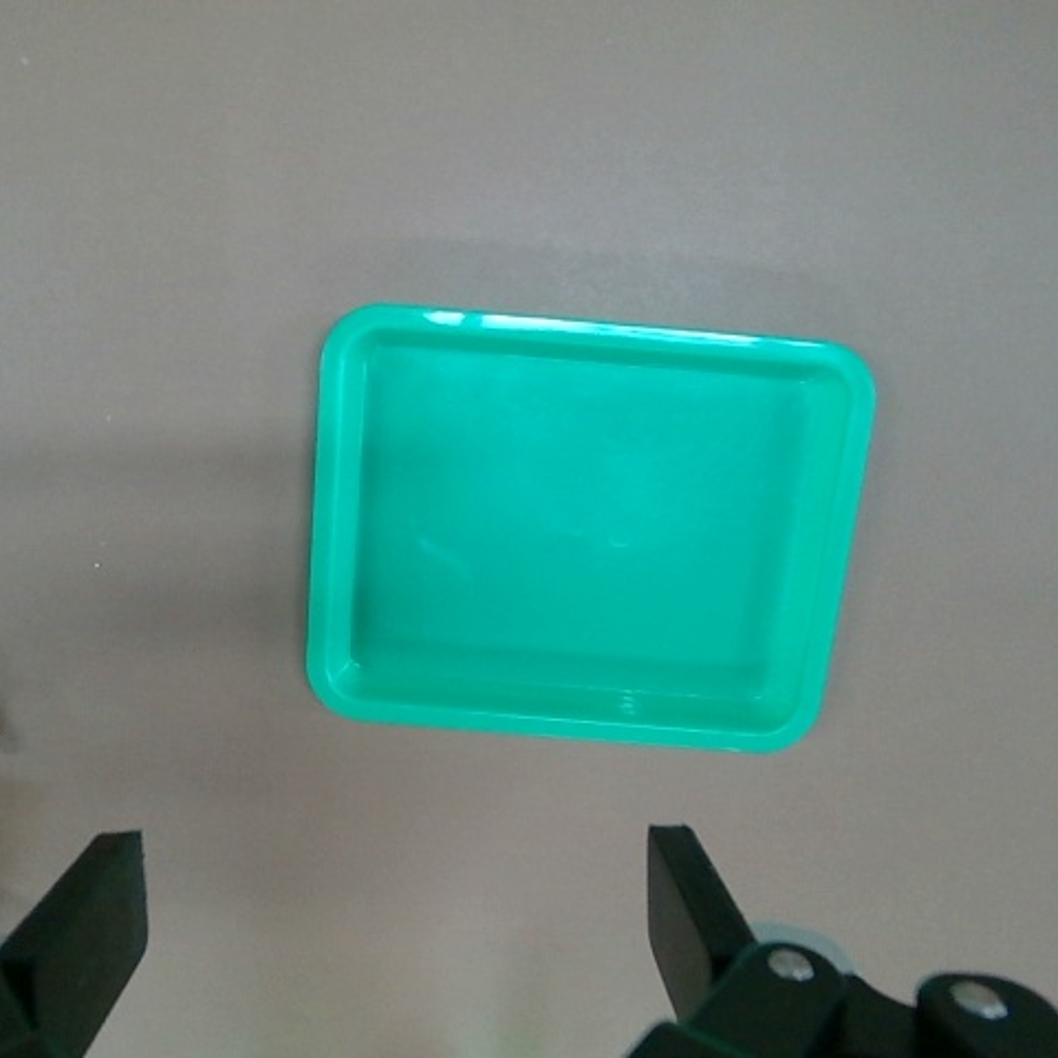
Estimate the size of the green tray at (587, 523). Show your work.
True span ≈ 33.3 cm
Opposite edges: (314, 507), (848, 553)
Span in pixels = √((848 - 314)² + (553 - 507)²) = 536 px
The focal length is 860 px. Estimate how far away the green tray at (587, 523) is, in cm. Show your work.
Distance = focal length · true span / span in pixels = 860 · 33.3 / 536 = 53.4 cm
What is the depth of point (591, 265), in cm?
51.3
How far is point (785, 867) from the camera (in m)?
0.60
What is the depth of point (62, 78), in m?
0.50
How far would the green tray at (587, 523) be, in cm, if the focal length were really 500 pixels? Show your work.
Distance = focal length · true span / span in pixels = 500 · 33.3 / 536 = 31.1 cm
